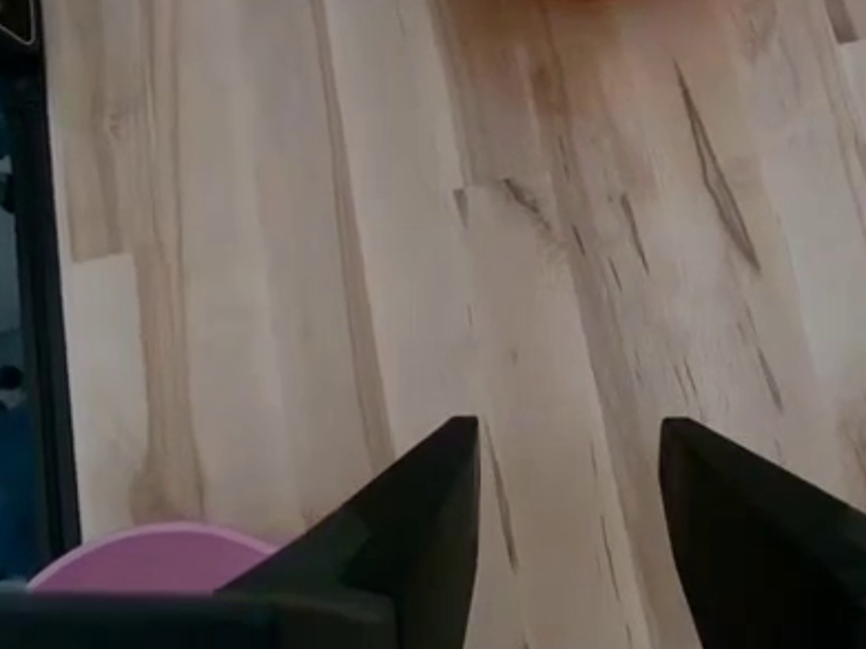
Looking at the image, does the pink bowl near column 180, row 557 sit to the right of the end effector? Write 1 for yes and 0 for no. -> 0
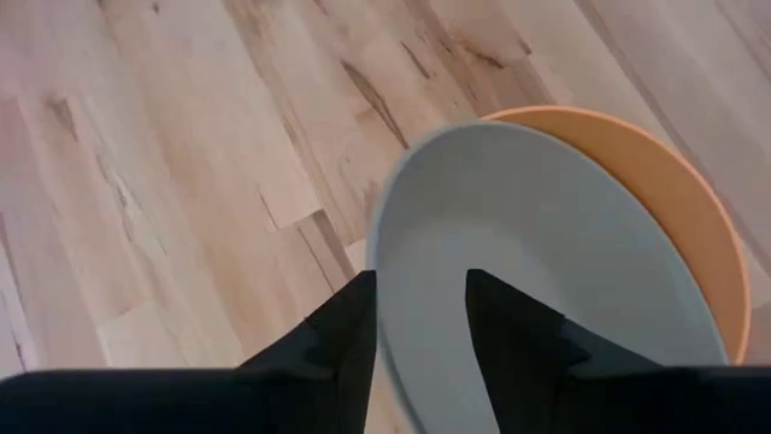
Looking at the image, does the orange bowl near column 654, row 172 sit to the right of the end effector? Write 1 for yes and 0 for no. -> 1
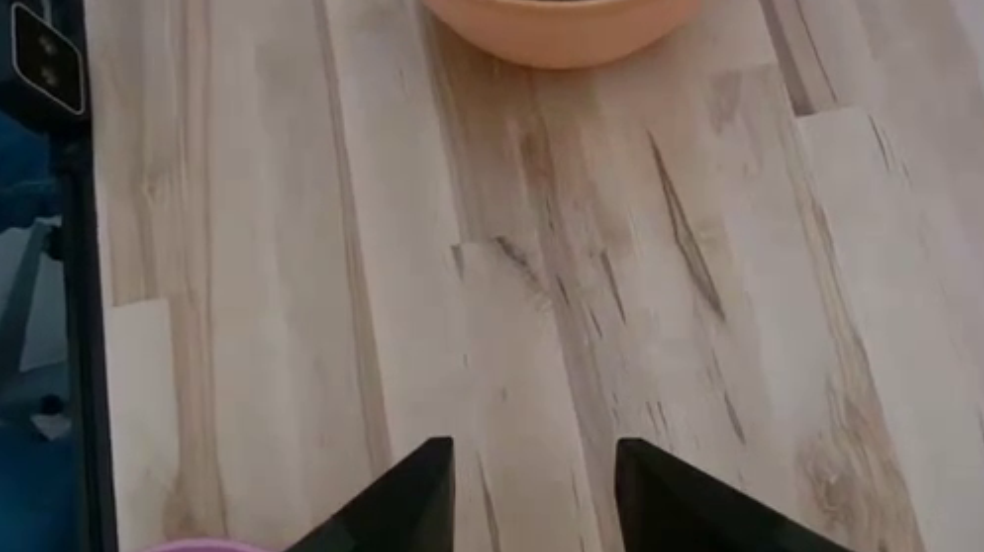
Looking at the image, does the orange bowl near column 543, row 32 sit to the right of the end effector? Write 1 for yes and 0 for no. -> 1
